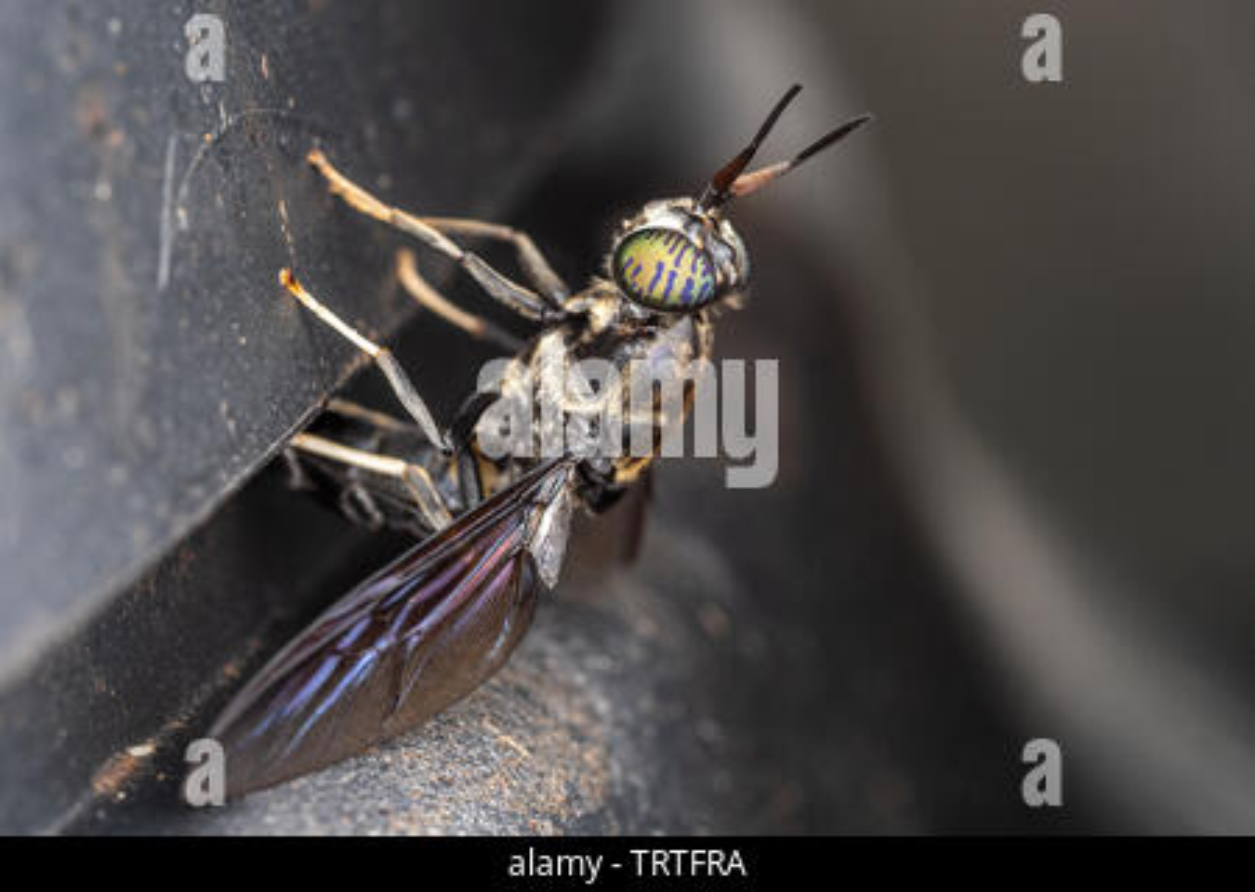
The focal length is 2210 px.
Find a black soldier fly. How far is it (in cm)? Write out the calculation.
Location: (467, 483)
Edge pixels: (249, 790), (796, 87)
Span in pixels = √((796 - 249)² + (790 - 87)²) = 891 px
Physical span ≈ 2.0 cm
Distance from the camera = focal length × physical span / span in pixels = 2210 × 2.0 / 891 = 5.0 cm
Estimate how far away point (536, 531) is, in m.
0.050
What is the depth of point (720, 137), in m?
0.062
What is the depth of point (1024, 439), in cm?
6.3
